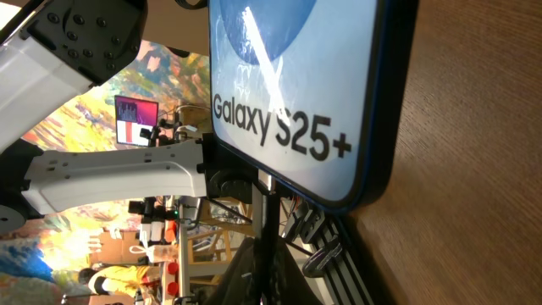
which is deeper pixel (x=489, y=86) or pixel (x=16, y=273)
Answer in a sentence.
=> When pixel (x=489, y=86) and pixel (x=16, y=273) are compared by camera distance, the farther is pixel (x=16, y=273).
distance camera pixel (x=50, y=252)
Answer in a sentence.
=> From where the picture was taken, pixel (x=50, y=252) is about 10.3 ft away.
Could you estimate how far pixel (x=43, y=13) is from the camera? Answer in a sentence.
=> The camera depth at pixel (x=43, y=13) is 0.6 ft.
How far into the scene is pixel (x=68, y=125), counting from the camera? Answer in a sentence.
=> Seen from the camera, pixel (x=68, y=125) lies at a depth of 7.7 ft.
Which object has the greater depth, pixel (x=90, y=245) or pixel (x=237, y=88)? Answer in a sentence.
=> Given pixel (x=90, y=245) and pixel (x=237, y=88), the farther one from the lens is pixel (x=90, y=245).
